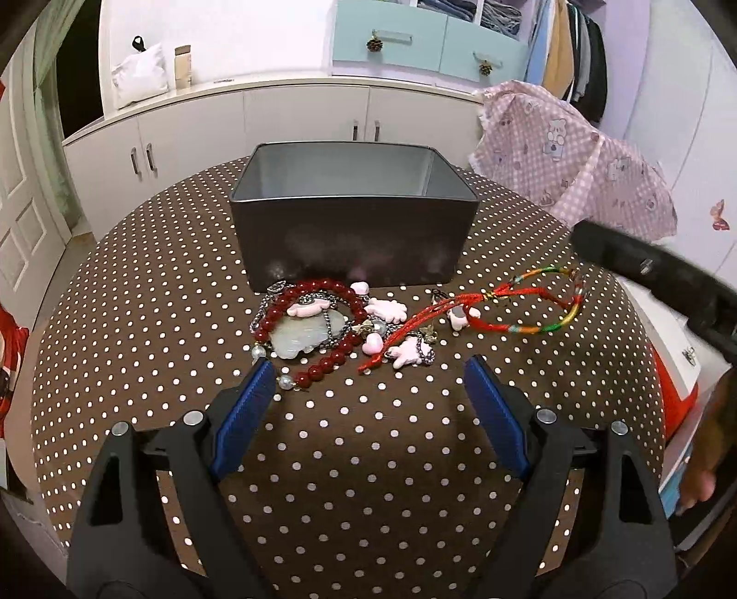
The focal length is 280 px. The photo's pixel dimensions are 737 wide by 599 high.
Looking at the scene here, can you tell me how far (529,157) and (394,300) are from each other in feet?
2.67

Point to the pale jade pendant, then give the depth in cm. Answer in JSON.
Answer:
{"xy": [304, 339], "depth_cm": 14.2}

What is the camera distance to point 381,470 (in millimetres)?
108

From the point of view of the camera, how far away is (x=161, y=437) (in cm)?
5.7

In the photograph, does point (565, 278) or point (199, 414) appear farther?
point (565, 278)

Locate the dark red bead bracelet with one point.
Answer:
(323, 323)

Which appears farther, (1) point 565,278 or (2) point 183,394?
(1) point 565,278

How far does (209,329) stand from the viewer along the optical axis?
0.15 m

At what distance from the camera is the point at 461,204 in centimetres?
14.9

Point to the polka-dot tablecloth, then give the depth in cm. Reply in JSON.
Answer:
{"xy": [369, 461], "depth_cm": 11.1}

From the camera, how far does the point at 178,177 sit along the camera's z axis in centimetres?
73.3

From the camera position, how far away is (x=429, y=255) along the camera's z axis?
0.17 metres

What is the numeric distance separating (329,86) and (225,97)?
0.30m

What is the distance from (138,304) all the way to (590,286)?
0.38 m

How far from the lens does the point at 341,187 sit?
0.23 meters

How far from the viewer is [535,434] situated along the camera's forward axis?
0.07 meters

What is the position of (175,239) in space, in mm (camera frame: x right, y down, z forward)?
(-166, -39, 201)

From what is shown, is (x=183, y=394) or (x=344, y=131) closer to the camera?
(x=183, y=394)

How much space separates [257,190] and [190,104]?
73.9 centimetres

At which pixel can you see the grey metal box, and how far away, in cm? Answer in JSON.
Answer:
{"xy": [350, 221], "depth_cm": 14.7}

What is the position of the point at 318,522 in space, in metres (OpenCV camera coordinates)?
(-0.022, 0.100, 0.088)
